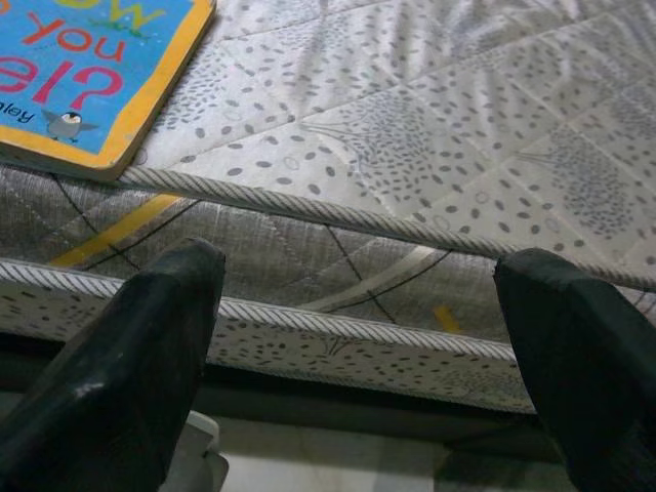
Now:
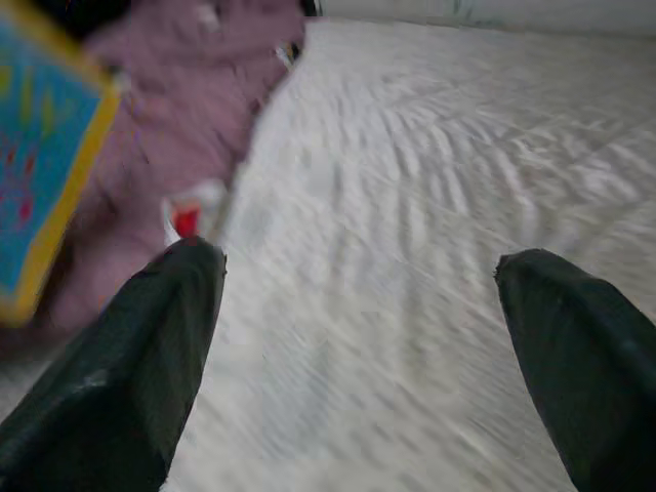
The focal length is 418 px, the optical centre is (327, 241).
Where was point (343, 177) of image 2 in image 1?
out of view
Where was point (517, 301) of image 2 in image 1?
on the gripper
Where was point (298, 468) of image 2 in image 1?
[158, 139]
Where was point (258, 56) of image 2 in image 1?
out of view
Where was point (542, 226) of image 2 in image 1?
[473, 16]
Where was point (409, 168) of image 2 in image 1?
out of view
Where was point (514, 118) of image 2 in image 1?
out of view
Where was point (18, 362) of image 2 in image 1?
out of view
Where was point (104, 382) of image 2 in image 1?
on the gripper
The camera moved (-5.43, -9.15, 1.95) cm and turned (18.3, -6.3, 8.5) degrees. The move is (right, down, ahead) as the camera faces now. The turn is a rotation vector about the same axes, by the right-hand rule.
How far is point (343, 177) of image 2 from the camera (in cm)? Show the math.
Match in image 1: out of view, so can't triangulate
Depth by eye ≈ 48.9 cm
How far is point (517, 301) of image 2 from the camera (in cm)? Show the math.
Match in image 1: it moves with the camera, so can't triangulate
Depth by eye ≈ 9.5 cm
